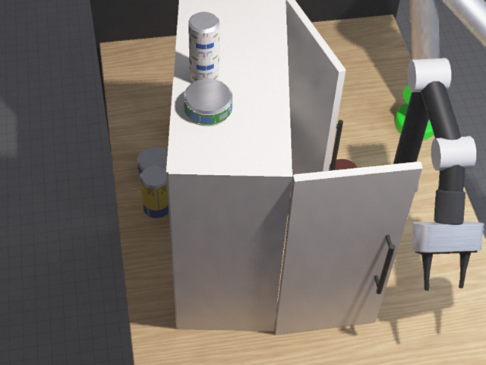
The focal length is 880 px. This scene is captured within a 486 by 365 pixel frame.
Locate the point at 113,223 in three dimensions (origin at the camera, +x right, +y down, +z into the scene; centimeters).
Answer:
(-45.4, 14.5, 306.9)

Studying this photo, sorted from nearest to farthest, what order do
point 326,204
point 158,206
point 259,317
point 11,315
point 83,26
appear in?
point 326,204
point 259,317
point 158,206
point 11,315
point 83,26

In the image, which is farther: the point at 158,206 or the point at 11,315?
the point at 11,315

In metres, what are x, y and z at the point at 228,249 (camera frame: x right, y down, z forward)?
(-0.027, 0.123, 1.617)

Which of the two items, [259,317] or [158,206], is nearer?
[259,317]

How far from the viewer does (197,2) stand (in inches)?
67.05

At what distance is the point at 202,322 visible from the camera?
1.836 m

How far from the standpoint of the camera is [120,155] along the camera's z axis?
2150 mm

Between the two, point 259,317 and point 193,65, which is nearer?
point 193,65

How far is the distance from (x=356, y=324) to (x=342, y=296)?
0.133 metres

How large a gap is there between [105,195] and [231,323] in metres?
1.408

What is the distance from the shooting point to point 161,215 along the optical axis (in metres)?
2.028

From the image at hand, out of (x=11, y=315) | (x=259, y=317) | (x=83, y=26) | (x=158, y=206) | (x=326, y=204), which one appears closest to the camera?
(x=326, y=204)

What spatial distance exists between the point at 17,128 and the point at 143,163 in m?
1.388

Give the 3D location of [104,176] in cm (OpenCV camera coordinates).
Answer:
(-50.6, -2.1, 319.6)

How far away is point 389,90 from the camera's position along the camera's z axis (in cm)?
231.3

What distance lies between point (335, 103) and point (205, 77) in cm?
27.3

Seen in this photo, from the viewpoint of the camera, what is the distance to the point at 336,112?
66.56 inches

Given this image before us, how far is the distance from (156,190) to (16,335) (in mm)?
1102

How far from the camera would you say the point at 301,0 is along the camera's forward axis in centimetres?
239.5

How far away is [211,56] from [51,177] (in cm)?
180.8

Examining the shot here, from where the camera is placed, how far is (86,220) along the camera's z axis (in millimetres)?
3074

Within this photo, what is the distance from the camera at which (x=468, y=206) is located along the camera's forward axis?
208.6cm
